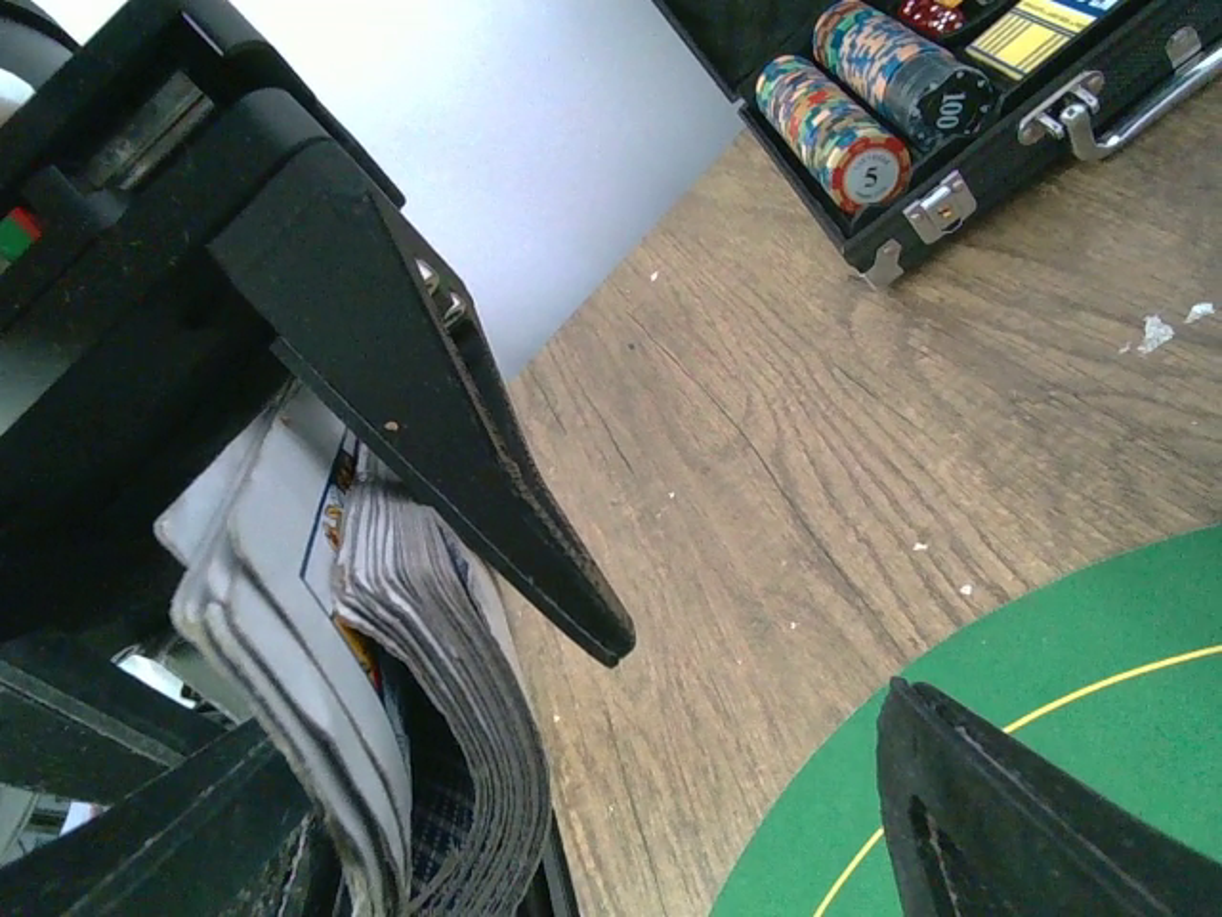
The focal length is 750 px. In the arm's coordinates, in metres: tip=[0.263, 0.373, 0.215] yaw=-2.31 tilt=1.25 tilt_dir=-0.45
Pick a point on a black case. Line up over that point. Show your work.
Black case: at (1152, 52)
Spot straight below the gripper: (619, 727)
Error right in the picture ≈ 0.146 m
Error up in the picture ≈ 0.283 m
Picture right, in the arm's axes = (cos(yaw), sin(yaw)) = (cos(-2.31), sin(-2.31)) = (-0.674, -0.739)
Picture up, in the arm's axes = (-sin(yaw), cos(yaw)) = (0.739, -0.674)
Move = error right · picture right + error up · picture up = 0.146 · (-0.674, -0.739) + 0.283 · (0.739, -0.674) = (0.111, -0.299) m
Goal = tip + move = (0.263, 0.373) + (0.111, -0.299) = (0.374, 0.074) m
Length of the move = √(0.111² + (-0.299)²) = 0.319 m
Lined up already (within 0.02 m)? 0.319 ≥ 0.02, so no
